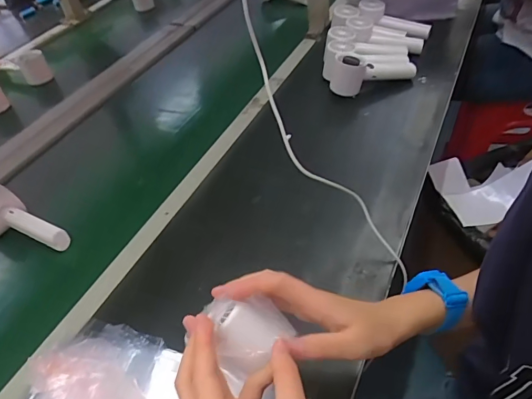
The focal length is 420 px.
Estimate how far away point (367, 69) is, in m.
0.75
